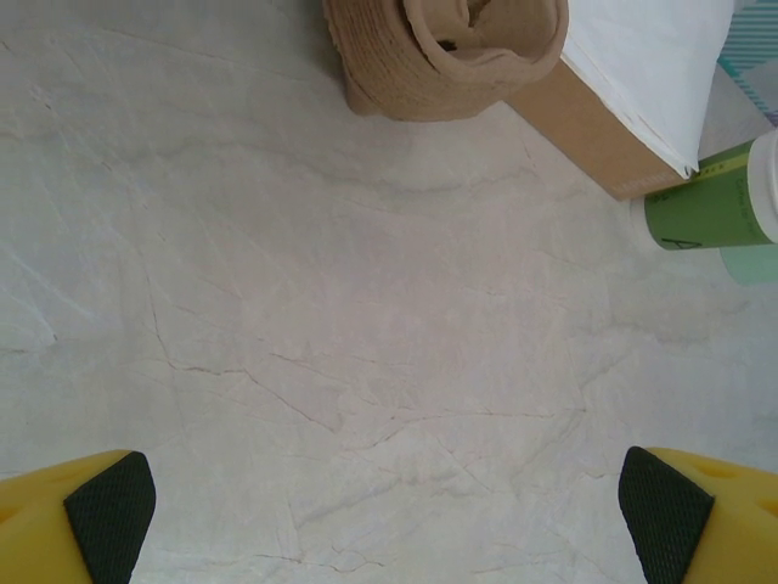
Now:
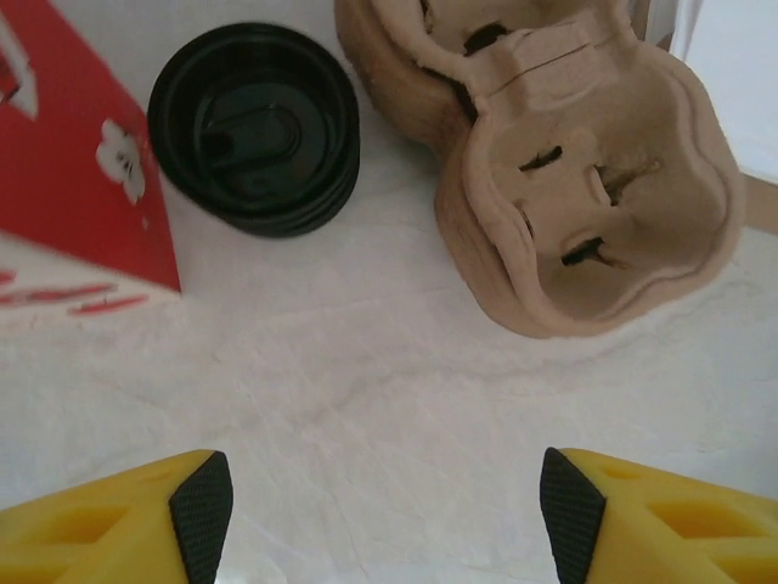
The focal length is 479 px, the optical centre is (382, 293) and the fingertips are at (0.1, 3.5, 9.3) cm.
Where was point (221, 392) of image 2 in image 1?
[5, 87]
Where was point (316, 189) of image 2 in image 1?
out of view
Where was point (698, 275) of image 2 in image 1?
[533, 65]
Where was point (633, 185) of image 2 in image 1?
[490, 6]
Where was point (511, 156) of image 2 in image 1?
out of view
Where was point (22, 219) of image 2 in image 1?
out of view
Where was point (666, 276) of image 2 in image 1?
[513, 55]
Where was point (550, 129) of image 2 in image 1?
out of view
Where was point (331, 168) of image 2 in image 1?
out of view
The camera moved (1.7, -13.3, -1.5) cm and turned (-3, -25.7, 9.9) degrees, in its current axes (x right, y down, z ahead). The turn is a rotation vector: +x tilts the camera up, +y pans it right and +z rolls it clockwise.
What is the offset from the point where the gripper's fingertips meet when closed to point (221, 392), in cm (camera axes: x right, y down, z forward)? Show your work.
Match in image 1: (5, 87)
Lens distortion: small
Without the rotation = (5, 87) rotated by (3, 25.7, -9.9) degrees = (248, 142)
Parallax in y = 142 - 392 = -250 px
Pixels from centre = 142 - 293 = -151 px
Depth = (focal length * move down - pixels from centre * move ahead) / parallax = (479 * (-13.3) - (-151) * (-1.5)) / (-250) = (-6370.7 - 226.5) / (-250) = -6597.2 / (-250) = 26.4 cm
Right of the camera = (x - centre x) * depth / focal length = (221 - 382) * 26.4 / 479 = -8.9 cm
Down from the camera = (y - centre y) * depth / focal length = (392 - 293) * 26.4 / 479 = 5.5 cm
Offset = (right, down, depth) - fingertips = (-8.9, 5.5, 26.4) - (0.1, 3.5, 9.3) = (-9.0, 2.0, 17.1) cm
Between the fingers? no
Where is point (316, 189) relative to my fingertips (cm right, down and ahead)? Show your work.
Match in image 1: out of view, so can't triangulate
Estimated depth: about 22.2 cm
Right of the camera = (x - centre x) * depth / focal length = (316 - 382) * 22.2 / 479 = -3.1 cm
Down from the camera = (y - centre y) * depth / focal length = (189 - 293) * 22.2 / 479 = -4.8 cm
Offset = (right, down, depth) - fingertips = (-3.1, -4.8, 22.2) - (0.1, 3.5, 9.3) = (-3.2, -8.3, 12.9) cm
Between the fingers? no
